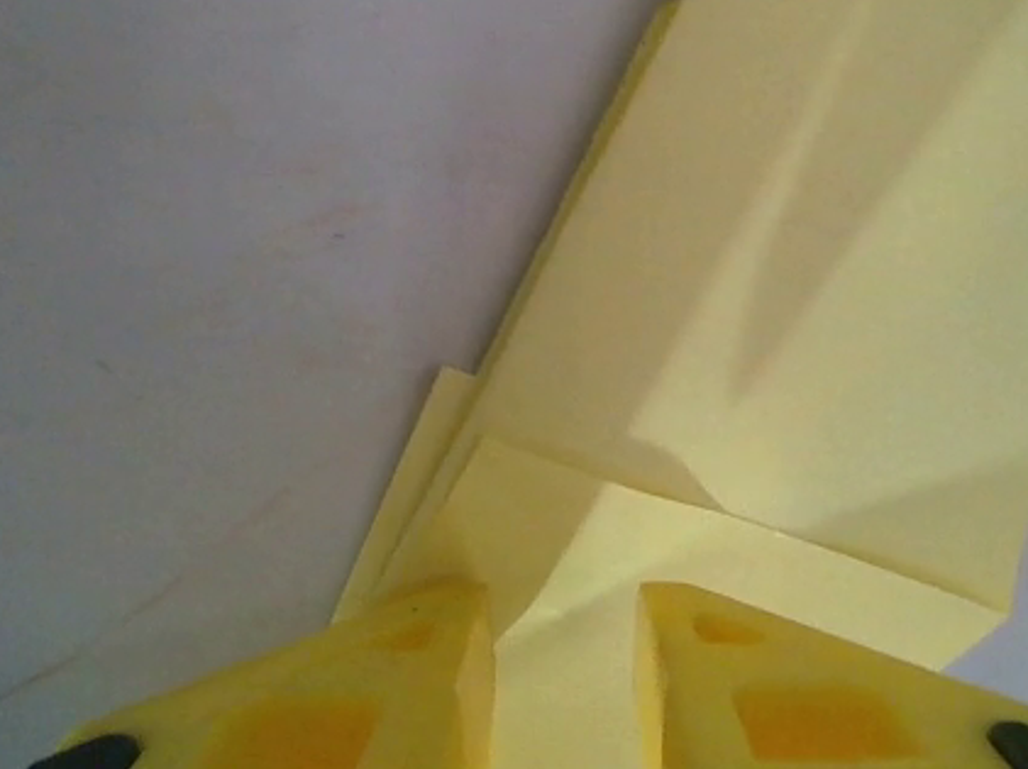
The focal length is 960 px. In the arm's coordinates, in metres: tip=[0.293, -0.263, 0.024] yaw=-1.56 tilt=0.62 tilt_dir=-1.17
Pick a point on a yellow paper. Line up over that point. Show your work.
Yellow paper: at (855, 240)
Going straight down, the gripper lands at: (532, 606)
Gap right in the picture ≈ 0.044 m
Gap up in the picture ≈ 0.034 m
Picture right, in the arm's axes = (cos(yaw), sin(yaw)) = (cos(-1.56), sin(-1.56)) = (0.011, -1.000)
Picture up, in the arm's axes = (-sin(yaw), cos(yaw)) = (1.000, 0.011)
Move = gap right × picture right + gap up × picture up = 0.044 × (0.011, -1.000) + 0.034 × (1.000, 0.011) = (0.034, -0.044) m
New position = tip + move = (0.293, -0.263) + (0.034, -0.044) = (0.327, -0.307) m
Distance to move = √(0.034² + (-0.044)²) = 0.056 m
Lined up before moving (within 0.02 m)? 0.056 ≥ 0.02, so no
